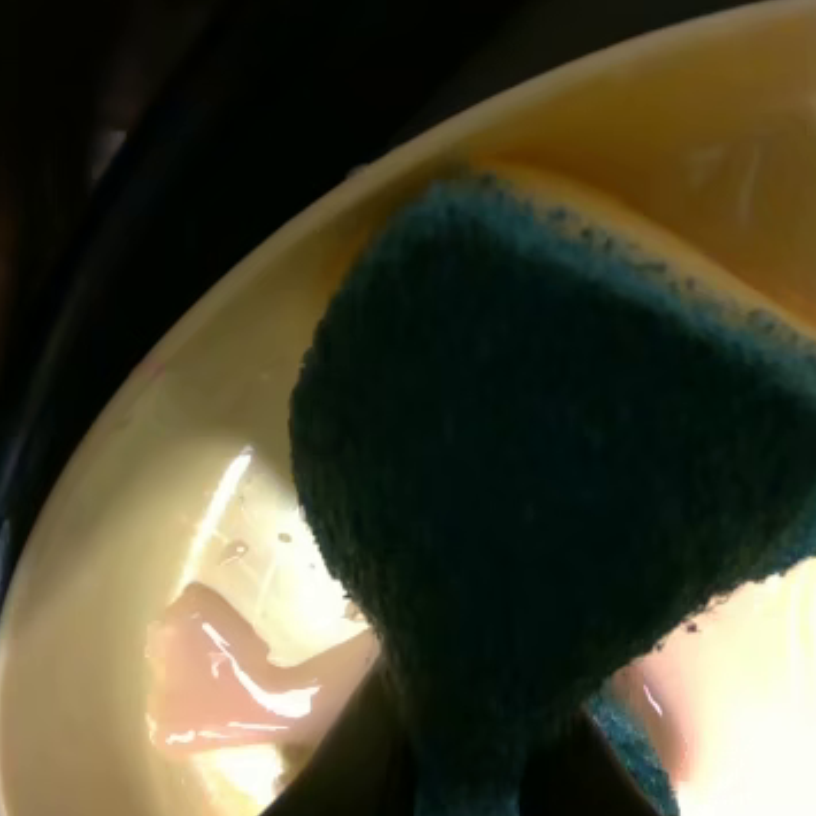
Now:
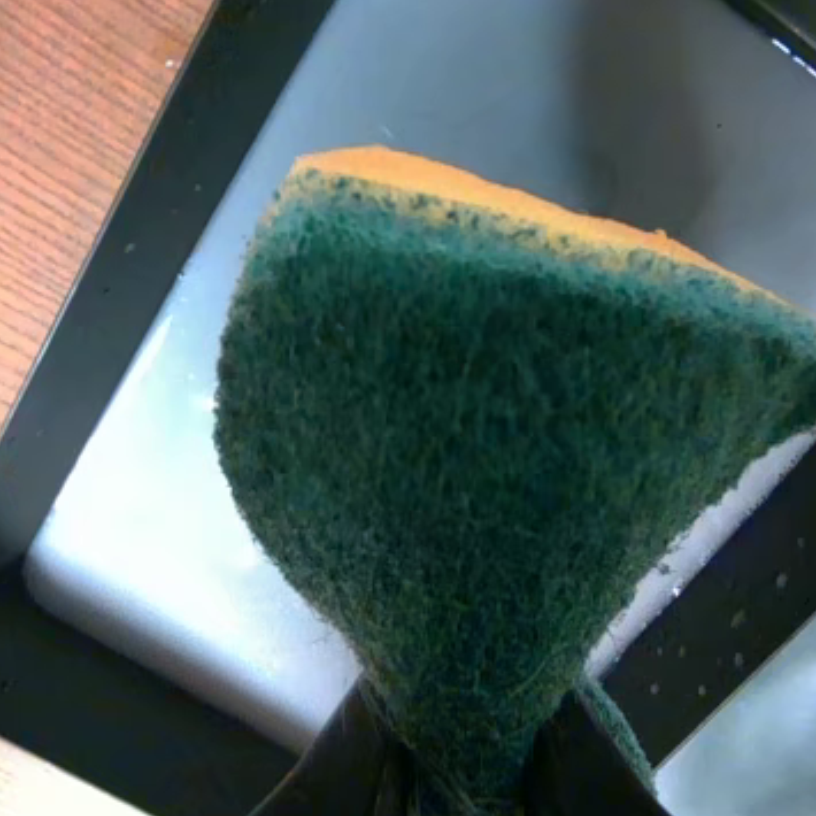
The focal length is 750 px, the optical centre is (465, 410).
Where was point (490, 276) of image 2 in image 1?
moved
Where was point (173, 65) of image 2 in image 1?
out of view
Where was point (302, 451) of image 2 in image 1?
on the gripper
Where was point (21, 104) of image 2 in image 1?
out of view
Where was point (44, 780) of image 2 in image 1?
out of view
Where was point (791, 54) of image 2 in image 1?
out of view
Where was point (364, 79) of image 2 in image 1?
out of view
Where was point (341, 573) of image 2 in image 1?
on the gripper
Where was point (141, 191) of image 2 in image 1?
out of view
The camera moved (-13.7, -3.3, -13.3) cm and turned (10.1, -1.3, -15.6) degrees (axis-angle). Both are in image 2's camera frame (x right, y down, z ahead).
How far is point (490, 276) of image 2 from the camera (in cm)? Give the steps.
In image 1: it moved, so can't triangulate
Estimated depth ≈ 6.3 cm
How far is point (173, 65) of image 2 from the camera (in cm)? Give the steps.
In image 1: out of view, so can't triangulate
Estimated depth ≈ 18.5 cm
